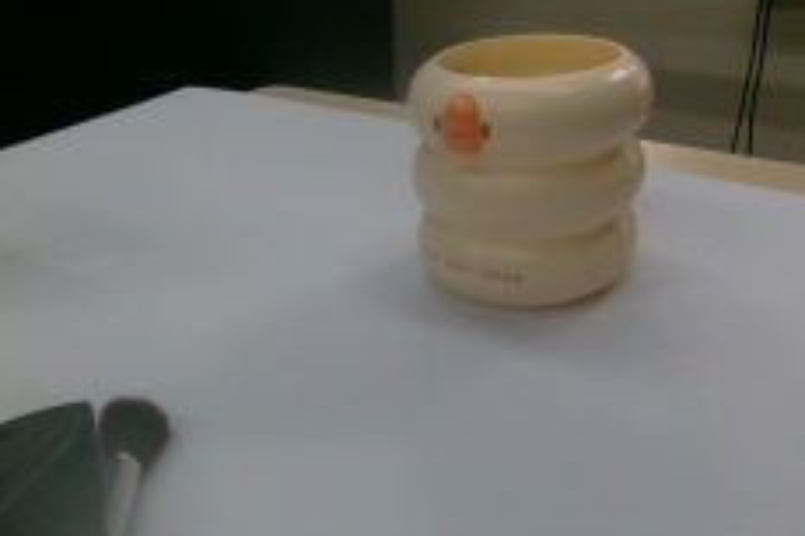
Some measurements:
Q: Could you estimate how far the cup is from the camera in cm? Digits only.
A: 28.9
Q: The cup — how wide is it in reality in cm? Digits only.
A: 9.6
